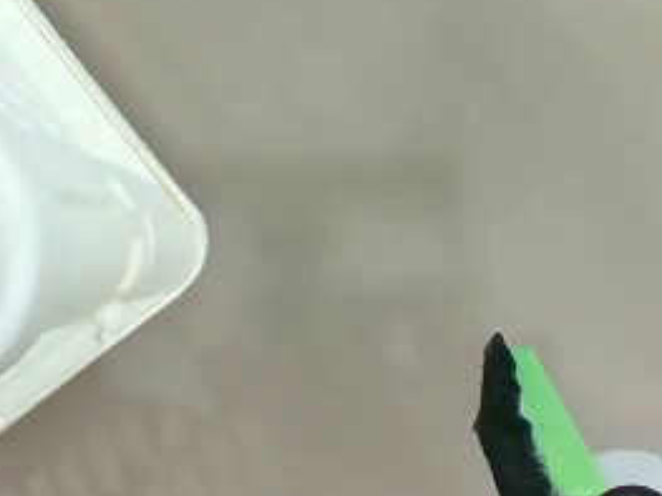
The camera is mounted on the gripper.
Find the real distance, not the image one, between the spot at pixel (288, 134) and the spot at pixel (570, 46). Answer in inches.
Looks like 3.3 in.

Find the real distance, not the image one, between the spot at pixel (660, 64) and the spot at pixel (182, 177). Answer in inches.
Looks like 5.6 in.

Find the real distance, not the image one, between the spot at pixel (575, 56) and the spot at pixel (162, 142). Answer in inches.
Looks like 4.7 in.

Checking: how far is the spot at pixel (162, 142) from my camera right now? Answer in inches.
I'd estimate 9.7 in.

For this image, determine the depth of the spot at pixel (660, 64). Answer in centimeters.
Somewhere near 25.0 cm.

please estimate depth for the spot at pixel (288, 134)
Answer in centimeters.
It's roughly 24.7 cm from the lens.

